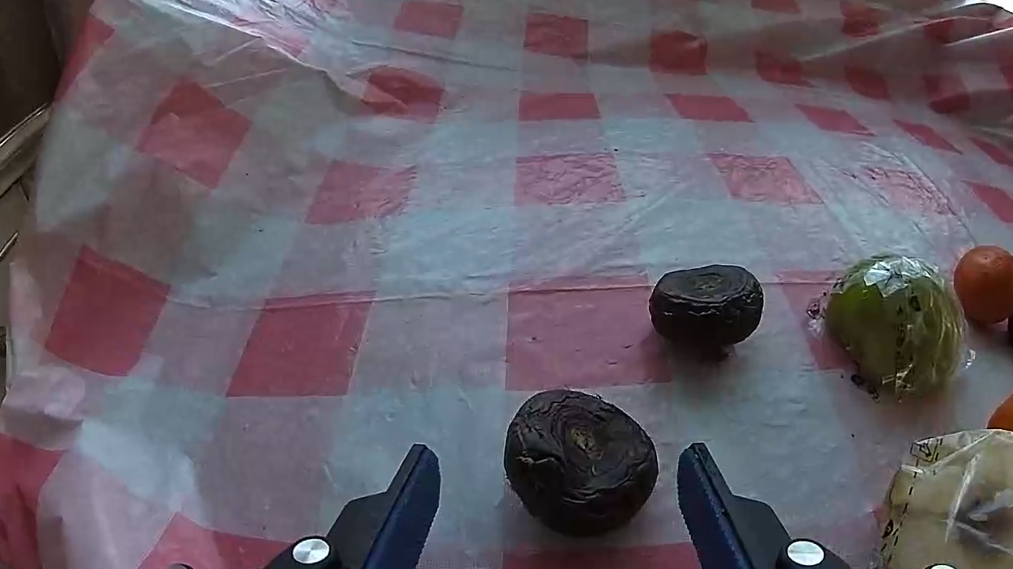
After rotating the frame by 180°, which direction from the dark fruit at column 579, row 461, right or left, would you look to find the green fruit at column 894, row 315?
Left
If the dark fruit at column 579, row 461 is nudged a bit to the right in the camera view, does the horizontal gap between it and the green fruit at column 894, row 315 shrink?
Yes
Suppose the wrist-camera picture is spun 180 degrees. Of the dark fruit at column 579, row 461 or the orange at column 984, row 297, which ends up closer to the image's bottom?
The orange
